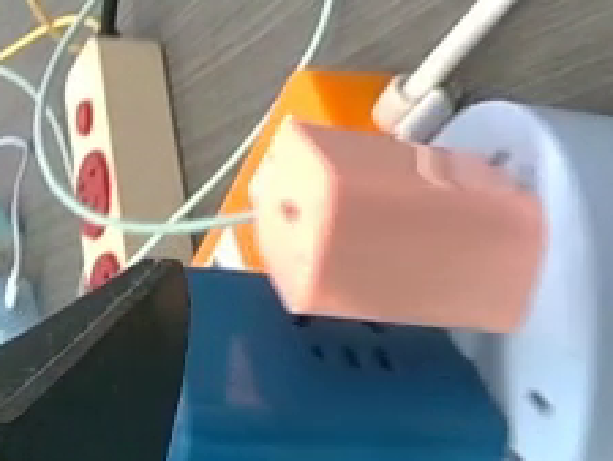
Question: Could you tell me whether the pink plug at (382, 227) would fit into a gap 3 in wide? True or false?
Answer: True.

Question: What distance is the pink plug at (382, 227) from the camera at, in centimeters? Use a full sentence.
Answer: Seen from the camera, the pink plug at (382, 227) lies at a depth of 17.9 cm.

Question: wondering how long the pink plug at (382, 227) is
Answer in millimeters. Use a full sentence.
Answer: A ruler laid along the pink plug at (382, 227) would read about 54 mm.

